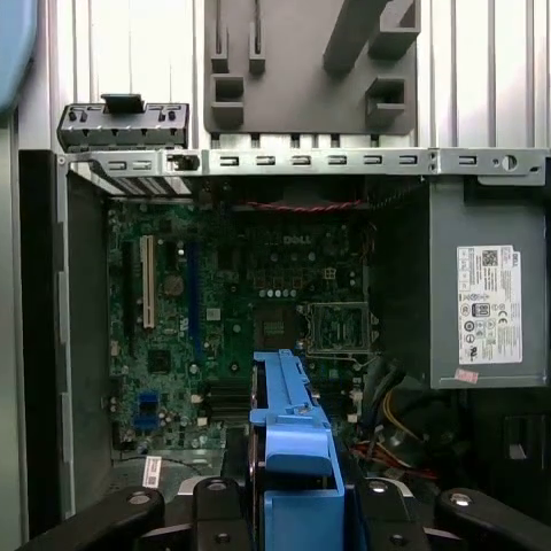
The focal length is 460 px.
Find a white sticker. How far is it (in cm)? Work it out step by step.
Location: (490, 289)
Endpoints: (488, 245), (491, 363)
Size in the image = sqrt((491 - 488)**2 + (363 - 245)**2) = 118 px
Physical size ~ 7.7 cm
Depth = focal length * physical size / size in the image = 460 * 7.7 / 118 = 30.0 cm
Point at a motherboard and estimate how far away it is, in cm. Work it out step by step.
Location: (212, 286)
Endpoints: (111, 326), (375, 324)
Size in the image = sqrt((375 - 111)**2 + (326 - 324)**2) = 264 px
Physical size ~ 24.7 cm
Depth = focal length * physical size / size in the image = 460 * 24.7 / 264 = 43.0 cm
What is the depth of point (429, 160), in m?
0.278
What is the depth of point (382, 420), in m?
0.443
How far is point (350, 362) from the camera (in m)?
0.436
